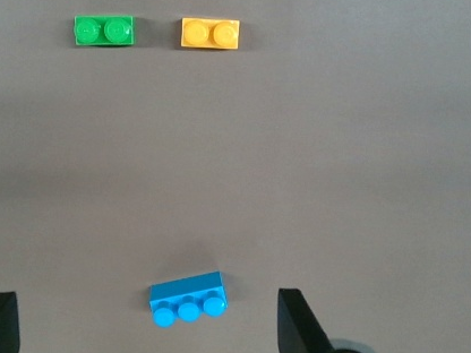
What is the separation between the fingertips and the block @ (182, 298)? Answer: approx. 409 millimeters
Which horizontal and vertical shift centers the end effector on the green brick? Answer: 77 millimeters to the left and 143 millimeters up
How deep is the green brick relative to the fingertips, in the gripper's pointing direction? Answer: approx. 314 millimeters
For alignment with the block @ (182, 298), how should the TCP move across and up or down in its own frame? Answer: 16 millimeters to the right and 177 millimeters down
